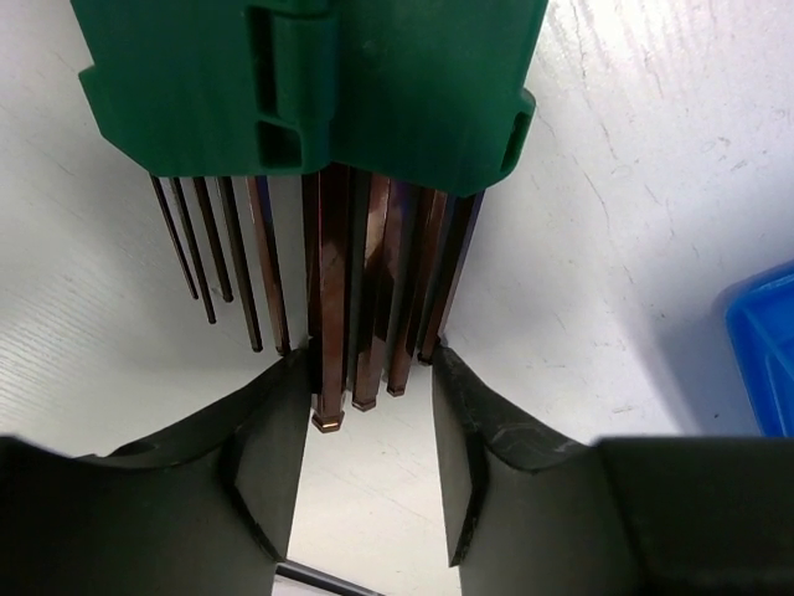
Prompt: Should the hand be moved left or right to match up with the blue tray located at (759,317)?
Response: right

Prompt: Could you estimate how far the blocky green moulded holder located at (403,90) is from the fingertips of the gripper, in centimeters?
Response: 9.1 cm

